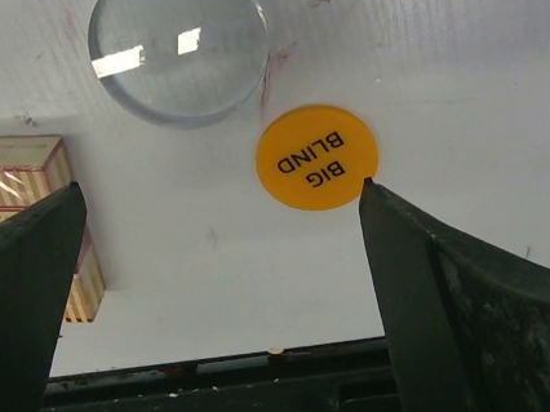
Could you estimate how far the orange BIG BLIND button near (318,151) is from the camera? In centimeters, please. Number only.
20.0
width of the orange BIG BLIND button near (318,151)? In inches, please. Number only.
1.9
